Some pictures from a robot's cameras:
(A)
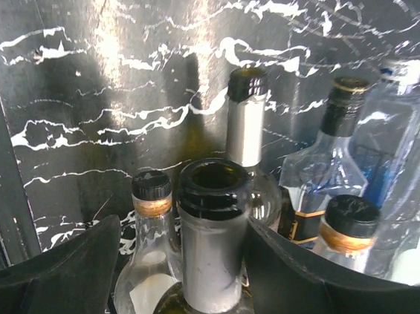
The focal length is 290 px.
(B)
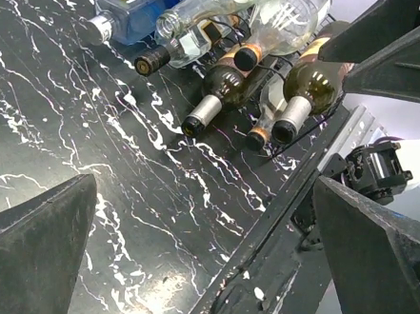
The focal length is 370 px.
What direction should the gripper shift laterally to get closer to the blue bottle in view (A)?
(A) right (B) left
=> A
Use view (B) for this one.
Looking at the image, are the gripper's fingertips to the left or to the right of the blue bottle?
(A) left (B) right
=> B
